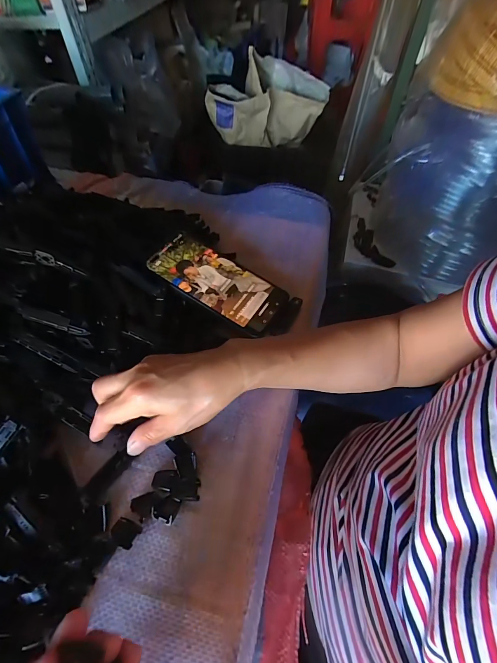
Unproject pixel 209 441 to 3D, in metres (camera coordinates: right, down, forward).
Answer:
(-0.038, 0.106, 0.296)

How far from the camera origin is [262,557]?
0.241 m

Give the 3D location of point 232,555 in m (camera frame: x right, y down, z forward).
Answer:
(-0.013, 0.177, 0.237)

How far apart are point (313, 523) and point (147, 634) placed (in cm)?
20.1

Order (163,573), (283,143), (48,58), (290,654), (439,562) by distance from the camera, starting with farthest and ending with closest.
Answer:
(48,58)
(283,143)
(290,654)
(163,573)
(439,562)

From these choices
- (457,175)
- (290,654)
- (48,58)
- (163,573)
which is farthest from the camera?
(48,58)

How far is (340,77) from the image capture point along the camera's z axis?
7.587 ft

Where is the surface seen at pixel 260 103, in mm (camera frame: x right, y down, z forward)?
(26, -610, 969)

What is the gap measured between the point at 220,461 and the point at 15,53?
4.203 feet

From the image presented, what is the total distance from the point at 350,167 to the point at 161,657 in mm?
1195

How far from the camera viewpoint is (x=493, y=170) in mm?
625

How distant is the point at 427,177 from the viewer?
0.699m

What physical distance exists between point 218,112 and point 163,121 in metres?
0.206

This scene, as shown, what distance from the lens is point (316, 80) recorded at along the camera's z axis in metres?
1.066

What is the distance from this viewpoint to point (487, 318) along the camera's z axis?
245 millimetres

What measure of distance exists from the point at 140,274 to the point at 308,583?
0.379 m

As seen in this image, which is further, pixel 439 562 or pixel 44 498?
pixel 44 498

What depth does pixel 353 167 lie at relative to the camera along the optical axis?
106.1cm

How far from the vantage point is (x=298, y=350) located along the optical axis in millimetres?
279

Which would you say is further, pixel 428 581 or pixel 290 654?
pixel 290 654

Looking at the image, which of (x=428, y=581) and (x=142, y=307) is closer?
(x=428, y=581)

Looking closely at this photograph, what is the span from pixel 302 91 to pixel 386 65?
0.872 ft

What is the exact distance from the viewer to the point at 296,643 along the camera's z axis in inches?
11.57
